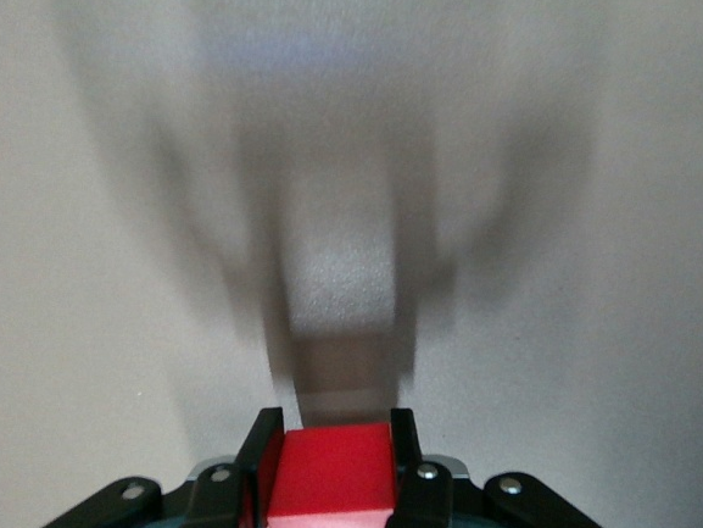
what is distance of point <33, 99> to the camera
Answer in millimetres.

131 mm

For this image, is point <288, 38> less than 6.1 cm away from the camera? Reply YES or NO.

NO

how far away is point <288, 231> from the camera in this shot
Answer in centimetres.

14.6 cm

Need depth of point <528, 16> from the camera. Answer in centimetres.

12.0 cm

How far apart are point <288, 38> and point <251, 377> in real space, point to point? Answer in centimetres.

11.1 cm

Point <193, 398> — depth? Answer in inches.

6.8 in

